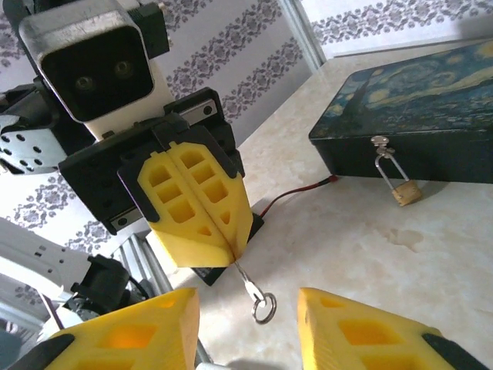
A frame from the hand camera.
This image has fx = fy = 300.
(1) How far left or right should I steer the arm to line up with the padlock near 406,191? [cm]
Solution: right by 20.5 cm
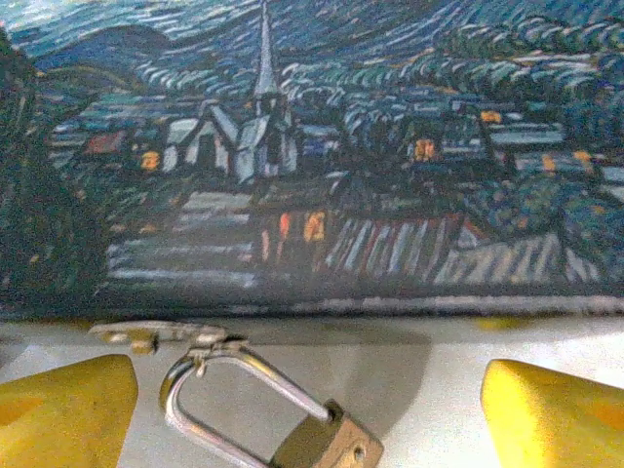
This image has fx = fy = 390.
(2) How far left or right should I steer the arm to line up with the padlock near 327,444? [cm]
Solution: right by 0.5 cm
